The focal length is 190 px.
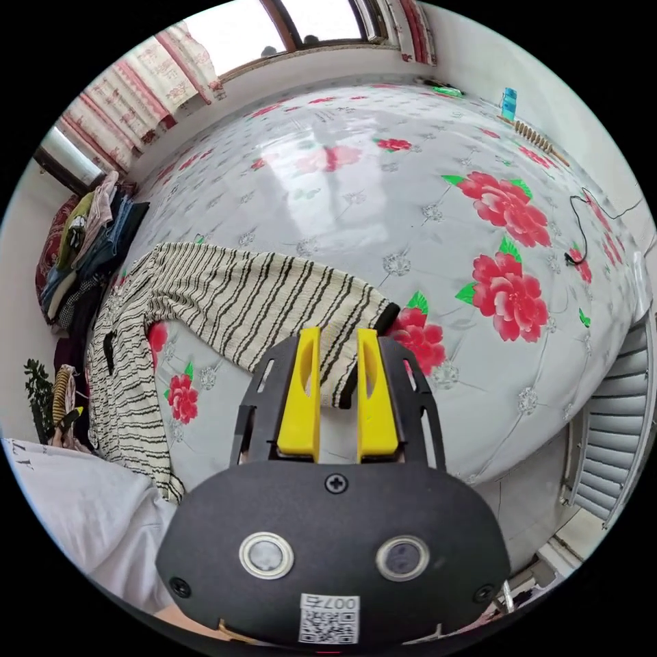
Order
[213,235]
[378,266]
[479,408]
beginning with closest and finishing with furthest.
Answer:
[479,408] < [378,266] < [213,235]

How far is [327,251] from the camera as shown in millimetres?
315

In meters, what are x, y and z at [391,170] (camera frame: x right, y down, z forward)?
(0.145, -0.390, 0.344)

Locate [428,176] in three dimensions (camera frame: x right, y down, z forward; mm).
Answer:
(227, -364, 321)

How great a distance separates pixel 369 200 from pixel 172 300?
494 millimetres

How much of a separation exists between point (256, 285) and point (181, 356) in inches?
8.66

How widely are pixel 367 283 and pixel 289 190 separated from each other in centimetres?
33.0

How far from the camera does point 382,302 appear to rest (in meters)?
0.260

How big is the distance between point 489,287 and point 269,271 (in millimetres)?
375

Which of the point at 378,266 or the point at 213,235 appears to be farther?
the point at 213,235

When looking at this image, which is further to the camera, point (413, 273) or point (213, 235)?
point (213, 235)

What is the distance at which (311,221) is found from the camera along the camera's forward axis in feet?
1.117

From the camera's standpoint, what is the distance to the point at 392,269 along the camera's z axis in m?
0.285

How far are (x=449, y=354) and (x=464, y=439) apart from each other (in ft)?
0.398

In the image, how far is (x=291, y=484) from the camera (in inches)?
1.73

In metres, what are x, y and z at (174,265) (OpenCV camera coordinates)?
(-0.427, -0.190, 0.404)

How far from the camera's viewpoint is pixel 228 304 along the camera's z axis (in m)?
0.323

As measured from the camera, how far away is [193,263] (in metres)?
0.377

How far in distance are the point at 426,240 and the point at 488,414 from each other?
29.3 centimetres

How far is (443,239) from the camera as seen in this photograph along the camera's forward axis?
0.280m

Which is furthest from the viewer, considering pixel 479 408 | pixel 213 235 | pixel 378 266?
pixel 213 235

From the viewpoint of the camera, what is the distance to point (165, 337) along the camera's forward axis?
0.351m
